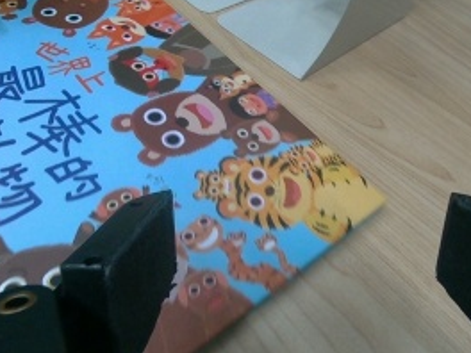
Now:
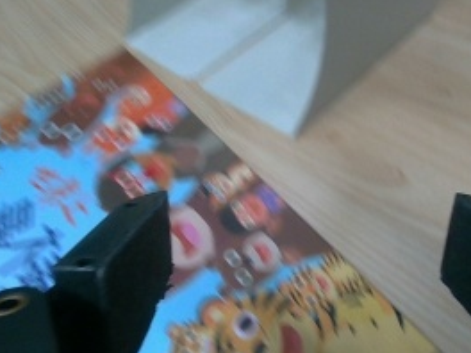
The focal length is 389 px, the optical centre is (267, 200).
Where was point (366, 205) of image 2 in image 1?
[333, 119]
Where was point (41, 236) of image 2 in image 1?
[59, 96]
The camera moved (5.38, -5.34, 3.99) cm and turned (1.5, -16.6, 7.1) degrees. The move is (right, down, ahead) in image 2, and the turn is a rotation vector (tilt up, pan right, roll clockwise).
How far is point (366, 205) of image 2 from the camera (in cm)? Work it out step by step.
Same point in image 1: (333, 119)
Lens distortion: small
Corrected for the turn = (333, 119) rotated by (-1.5, 16.6, -7.1) degrees = (446, 107)
Disparity in y = 107 - 205 = -98 px
Pixels from centre = 107 - 200 = -93 px
Depth = (focal length * move down - pixels from centre * move ahead) / disparity = (389 * (-5.34) - (-93) * 3.99) / (-98) = (-2077.26 - (-371.07)) / (-98) = -1706.19 / (-98) = 17.4 cm
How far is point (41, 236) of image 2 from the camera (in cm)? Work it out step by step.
Same point in image 1: (59, 96)
Lens distortion: small
Corrected for the turn = (59, 96) rotated by (-1.5, 16.6, -7.1) degrees = (179, 134)
Disparity in x = 179 - 41 = 138 px
Pixels from centre = 179 - 267 = -88 px
Depth = (focal length * move right - pixels from centre * move ahead) / disparity = (389 * 5.38 - (-88) * 3.99) / 138 = (2092.82 - (-351.12)) / 138 = 2443.94 / 138 = 17.7 cm
